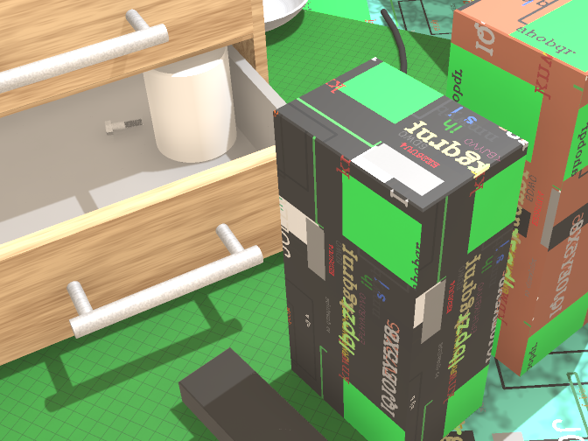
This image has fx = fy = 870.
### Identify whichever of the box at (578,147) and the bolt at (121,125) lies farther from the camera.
The bolt

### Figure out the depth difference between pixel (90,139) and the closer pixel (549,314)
7.1 in

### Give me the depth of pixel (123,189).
23.7 in

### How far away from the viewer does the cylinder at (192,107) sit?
23.1 in

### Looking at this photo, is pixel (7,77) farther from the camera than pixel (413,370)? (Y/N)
Y

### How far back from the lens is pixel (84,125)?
26.0 in

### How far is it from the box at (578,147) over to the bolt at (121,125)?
14.5 in

